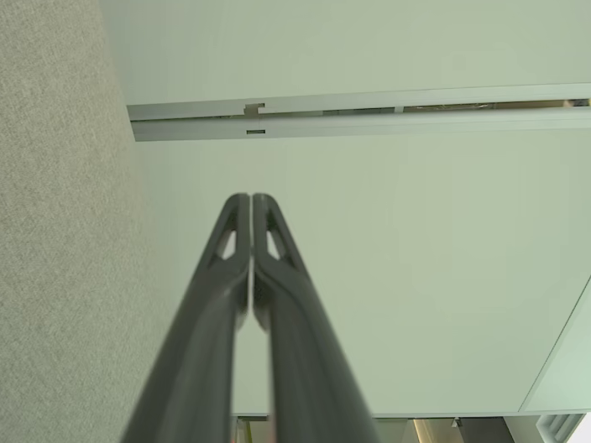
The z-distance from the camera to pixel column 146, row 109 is 0.71 metres.
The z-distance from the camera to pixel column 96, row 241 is 0.31 metres.
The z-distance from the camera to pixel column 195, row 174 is 0.80 metres.
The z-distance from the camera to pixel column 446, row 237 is 0.93 metres.
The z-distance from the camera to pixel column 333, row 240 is 0.92 metres.
